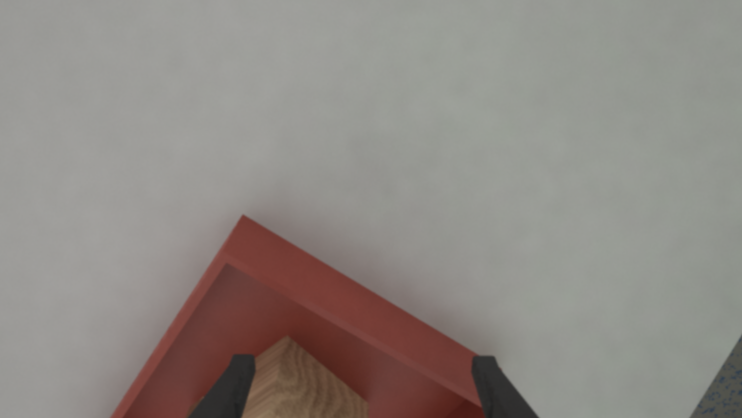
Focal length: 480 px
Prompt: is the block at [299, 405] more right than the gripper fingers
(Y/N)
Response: N

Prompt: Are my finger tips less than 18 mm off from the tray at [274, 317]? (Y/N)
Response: N

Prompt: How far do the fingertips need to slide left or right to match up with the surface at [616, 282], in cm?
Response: right by 8.9

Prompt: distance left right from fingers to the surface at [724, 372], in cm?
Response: right by 13.9

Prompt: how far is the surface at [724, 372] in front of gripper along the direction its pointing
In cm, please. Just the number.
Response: 3.0

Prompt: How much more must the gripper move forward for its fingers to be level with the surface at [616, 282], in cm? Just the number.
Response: 2.7

